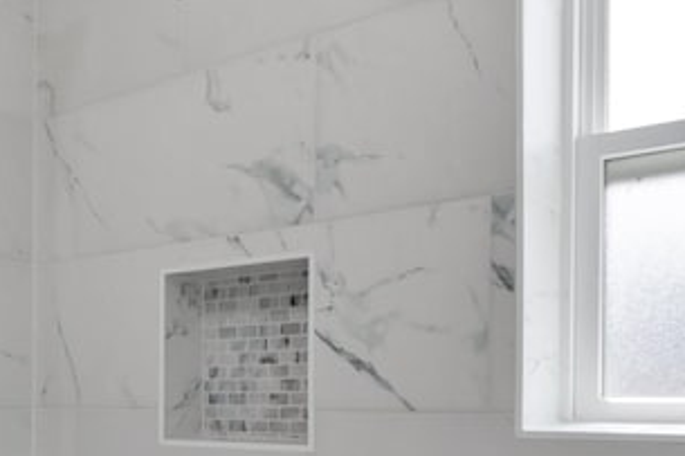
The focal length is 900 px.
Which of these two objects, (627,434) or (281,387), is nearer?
(627,434)

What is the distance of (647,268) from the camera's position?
1307mm

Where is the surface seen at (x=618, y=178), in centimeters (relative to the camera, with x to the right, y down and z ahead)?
(42, -7, 135)

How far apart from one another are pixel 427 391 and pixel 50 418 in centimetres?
95

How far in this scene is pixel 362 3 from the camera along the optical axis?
1493 millimetres

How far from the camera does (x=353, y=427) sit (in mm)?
1422

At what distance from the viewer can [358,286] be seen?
144cm

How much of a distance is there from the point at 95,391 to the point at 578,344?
1004 mm

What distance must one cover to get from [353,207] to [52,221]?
81 centimetres

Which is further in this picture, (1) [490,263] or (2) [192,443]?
(2) [192,443]

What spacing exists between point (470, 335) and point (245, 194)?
0.53 m

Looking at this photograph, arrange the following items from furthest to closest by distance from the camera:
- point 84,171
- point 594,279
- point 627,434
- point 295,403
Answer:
1. point 84,171
2. point 295,403
3. point 594,279
4. point 627,434

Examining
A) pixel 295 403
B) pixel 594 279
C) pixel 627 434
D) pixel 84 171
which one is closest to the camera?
pixel 627 434

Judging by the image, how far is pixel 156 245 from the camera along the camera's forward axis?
5.75ft

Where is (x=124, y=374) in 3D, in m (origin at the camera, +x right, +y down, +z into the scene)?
(-0.43, 0.29, 1.78)

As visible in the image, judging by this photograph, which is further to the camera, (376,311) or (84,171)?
(84,171)

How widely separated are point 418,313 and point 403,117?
1.02ft

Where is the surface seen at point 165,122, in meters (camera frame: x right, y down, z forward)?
(-0.34, -0.20, 1.77)

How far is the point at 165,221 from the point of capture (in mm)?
1742

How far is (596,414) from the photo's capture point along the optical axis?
51.5 inches

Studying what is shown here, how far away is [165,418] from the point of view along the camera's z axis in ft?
5.59

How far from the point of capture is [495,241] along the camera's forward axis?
130 cm

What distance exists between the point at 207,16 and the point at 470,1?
574mm
